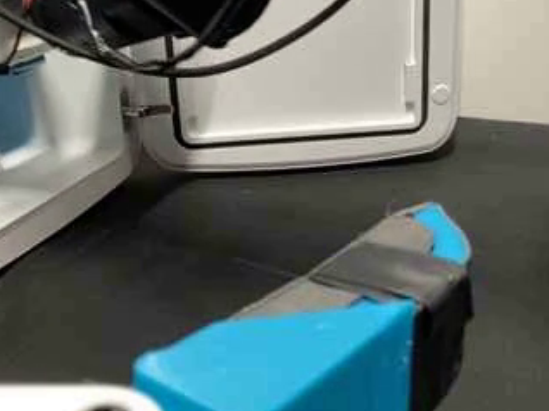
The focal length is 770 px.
Weighing the point at <309, 76> against the point at <244, 282> for camera distance, the nearer is the point at <244, 282>.
From where the picture was taken, the point at <442, 109> is about 66.2 cm away.
Straight-line distance, the point at <442, 109> to the point at <351, 52>: 9.6 cm.
The point at <309, 76> and the point at <244, 282> are 23.2 cm apart.
The depth of the point at <21, 121> is 64.9 cm.
Of the point at <351, 52> and the point at <187, 270>, the one in front from the camera's view is the point at <187, 270>.
Seen from the camera, the point at <320, 132> lies at a depth of 65.8 cm.
The estimated distance from the point at <320, 132> to the point at <21, 121> is 24.7 cm.
